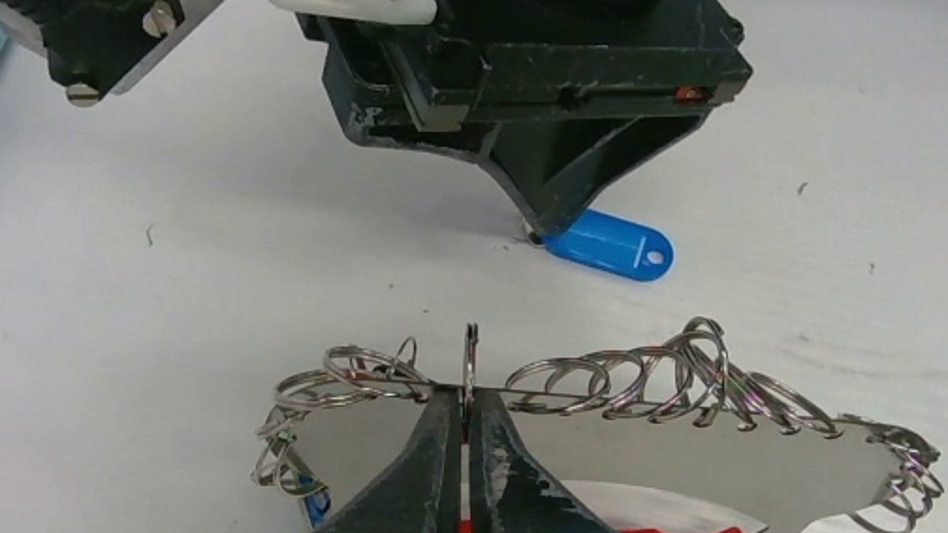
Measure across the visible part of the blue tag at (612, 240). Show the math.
True size ≈ 1.9 cm
Edge pixels: (603, 271), (619, 218)
Apparent size = √((619 - 603)² + (271 - 218)²) = 55 px
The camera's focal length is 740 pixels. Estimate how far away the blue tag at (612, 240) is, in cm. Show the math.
Distance from the camera = focal length × true size / apparent size = 740 × 1.9 / 55 = 25.6 cm
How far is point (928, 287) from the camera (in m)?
0.253
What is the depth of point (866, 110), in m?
0.290
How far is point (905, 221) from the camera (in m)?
0.266
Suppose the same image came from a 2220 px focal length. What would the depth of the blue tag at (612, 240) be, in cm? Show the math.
Distance from the camera = focal length × true size / apparent size = 2220 × 1.9 / 55 = 76.7 cm
